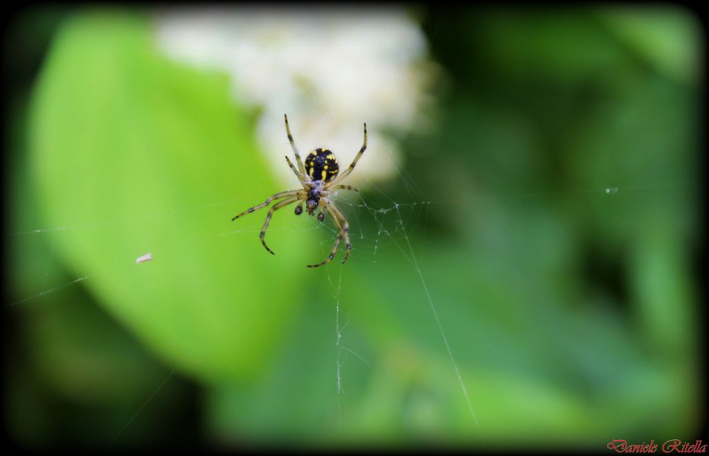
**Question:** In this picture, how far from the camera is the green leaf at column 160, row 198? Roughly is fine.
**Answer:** 10 centimeters

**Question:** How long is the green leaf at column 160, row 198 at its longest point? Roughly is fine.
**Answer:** 4 centimeters

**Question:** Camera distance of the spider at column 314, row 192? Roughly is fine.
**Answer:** 13 centimeters

